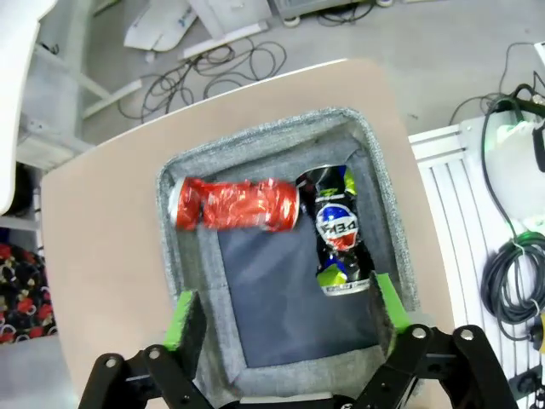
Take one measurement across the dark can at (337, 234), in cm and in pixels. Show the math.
Actual span ~ 12.7 cm
Edges: (322, 166), (350, 293)
Apparent span = sqrt((350 - 322)**2 + (293 - 166)**2) = 130 px
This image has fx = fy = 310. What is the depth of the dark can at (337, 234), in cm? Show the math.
Depth = focal length * actual span / apparent span = 310 * 12.7 / 130 = 30.3 cm
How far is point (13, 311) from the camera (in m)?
0.576
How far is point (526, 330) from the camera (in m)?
0.374
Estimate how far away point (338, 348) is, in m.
0.316
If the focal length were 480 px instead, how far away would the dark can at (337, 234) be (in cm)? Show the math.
Depth = focal length * actual span / apparent span = 480 * 12.7 / 130 = 46.9 cm
